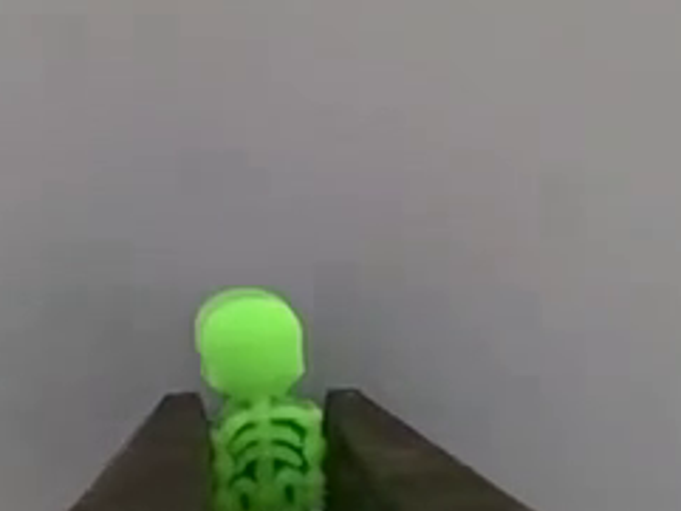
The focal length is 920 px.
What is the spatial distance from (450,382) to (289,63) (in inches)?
1.80

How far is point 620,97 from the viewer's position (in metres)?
0.126

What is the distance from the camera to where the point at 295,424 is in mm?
97

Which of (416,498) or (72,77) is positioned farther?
(72,77)

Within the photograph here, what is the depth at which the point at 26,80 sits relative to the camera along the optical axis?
0.366 ft

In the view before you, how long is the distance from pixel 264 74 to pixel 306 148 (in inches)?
0.42

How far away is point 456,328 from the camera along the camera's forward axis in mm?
122

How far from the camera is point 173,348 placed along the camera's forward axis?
0.380 feet

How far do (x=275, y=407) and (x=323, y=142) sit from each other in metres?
0.037

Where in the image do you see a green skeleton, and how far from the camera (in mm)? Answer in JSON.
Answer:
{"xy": [258, 444], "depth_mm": 95}

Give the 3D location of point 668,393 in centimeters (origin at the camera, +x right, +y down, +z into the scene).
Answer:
(4.2, 1.8, 12.8)

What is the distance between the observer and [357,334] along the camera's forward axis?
0.394 ft

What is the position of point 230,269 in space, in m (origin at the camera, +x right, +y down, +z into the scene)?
(-0.014, 0.002, 0.117)

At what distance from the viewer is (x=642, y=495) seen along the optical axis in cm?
12.7

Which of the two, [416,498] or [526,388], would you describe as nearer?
[416,498]

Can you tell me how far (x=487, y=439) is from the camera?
12.3 cm

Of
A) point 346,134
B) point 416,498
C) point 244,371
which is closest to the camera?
point 416,498

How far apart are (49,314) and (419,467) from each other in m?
0.053
